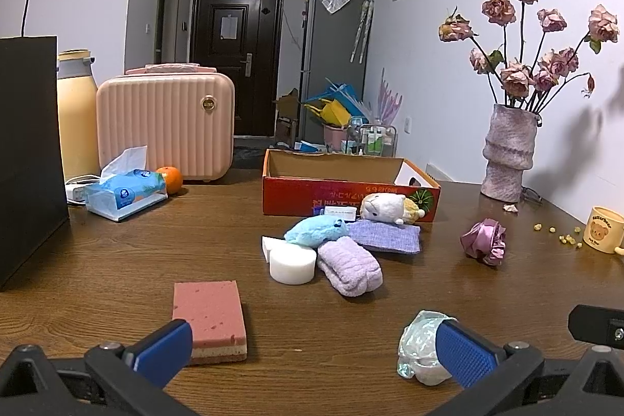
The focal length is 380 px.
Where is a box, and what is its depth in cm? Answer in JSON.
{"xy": [301, 183], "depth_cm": 65.9}
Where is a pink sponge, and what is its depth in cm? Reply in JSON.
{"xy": [210, 306], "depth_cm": 37.0}
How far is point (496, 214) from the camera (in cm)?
79.7
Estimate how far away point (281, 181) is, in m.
0.655
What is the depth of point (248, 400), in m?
0.303
